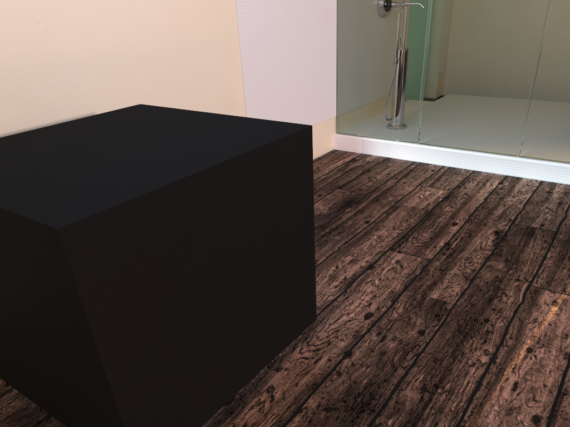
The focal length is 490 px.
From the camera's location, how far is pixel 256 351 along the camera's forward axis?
1.62 m

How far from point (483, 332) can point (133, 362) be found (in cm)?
127

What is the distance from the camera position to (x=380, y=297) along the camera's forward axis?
80.6 inches

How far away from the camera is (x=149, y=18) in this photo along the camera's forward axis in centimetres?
227

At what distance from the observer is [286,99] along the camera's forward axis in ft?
10.7

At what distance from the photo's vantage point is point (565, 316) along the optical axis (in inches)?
73.9

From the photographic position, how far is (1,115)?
72.2 inches

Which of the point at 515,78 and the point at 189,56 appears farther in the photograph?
the point at 515,78

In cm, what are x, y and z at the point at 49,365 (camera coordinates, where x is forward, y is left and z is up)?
(131, 63, -35)

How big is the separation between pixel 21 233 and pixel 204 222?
15.9 inches

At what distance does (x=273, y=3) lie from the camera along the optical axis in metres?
2.93

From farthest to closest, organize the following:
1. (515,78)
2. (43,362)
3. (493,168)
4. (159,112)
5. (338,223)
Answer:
(493,168) → (515,78) → (338,223) → (159,112) → (43,362)

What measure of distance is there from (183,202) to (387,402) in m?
0.91

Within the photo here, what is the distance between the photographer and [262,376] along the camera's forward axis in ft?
5.47

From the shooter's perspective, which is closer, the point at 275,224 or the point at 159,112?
the point at 275,224

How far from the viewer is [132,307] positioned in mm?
1113

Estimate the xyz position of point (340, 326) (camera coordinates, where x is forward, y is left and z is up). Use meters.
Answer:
(1.88, -0.21, -0.36)

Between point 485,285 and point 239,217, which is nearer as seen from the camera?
point 239,217

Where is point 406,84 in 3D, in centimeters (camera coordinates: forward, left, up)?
(342, -84, 103)

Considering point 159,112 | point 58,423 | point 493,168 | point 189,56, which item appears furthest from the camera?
point 493,168

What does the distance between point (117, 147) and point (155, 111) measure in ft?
1.52

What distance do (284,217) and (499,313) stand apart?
3.23 feet

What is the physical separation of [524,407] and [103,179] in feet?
4.49
